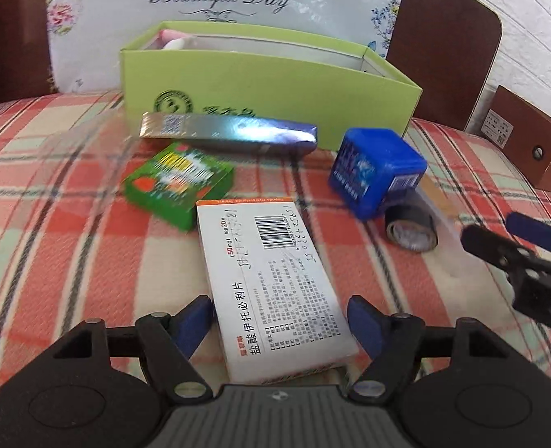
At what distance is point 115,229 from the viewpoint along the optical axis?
184 mm

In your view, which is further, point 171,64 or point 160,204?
point 171,64

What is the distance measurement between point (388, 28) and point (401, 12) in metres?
0.032

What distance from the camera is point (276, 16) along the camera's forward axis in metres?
0.316

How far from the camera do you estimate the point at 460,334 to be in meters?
0.078

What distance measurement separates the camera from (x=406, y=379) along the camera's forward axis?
6.5cm

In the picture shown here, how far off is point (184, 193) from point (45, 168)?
150 millimetres

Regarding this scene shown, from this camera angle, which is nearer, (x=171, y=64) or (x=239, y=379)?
(x=239, y=379)

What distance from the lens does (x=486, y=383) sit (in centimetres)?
5.1

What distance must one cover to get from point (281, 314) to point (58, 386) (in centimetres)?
10.3

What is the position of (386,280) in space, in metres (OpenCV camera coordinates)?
(0.075, 0.038, 0.193)

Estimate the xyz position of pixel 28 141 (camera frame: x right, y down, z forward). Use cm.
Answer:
(-26.0, -8.7, 23.3)

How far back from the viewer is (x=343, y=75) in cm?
23.2

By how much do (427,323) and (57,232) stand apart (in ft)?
0.848

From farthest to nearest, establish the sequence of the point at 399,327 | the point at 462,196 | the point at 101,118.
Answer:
the point at 462,196 > the point at 101,118 > the point at 399,327

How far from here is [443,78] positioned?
38.9 cm

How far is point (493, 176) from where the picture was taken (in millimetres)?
344

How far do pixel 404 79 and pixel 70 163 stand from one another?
328 millimetres

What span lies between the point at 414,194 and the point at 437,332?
173 millimetres

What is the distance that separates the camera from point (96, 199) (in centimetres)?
20.0

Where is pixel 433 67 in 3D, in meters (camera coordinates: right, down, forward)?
(0.240, -0.241, 0.375)

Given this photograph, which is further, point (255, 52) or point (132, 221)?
point (255, 52)

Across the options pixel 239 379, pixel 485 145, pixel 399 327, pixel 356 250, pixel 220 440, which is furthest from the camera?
pixel 485 145
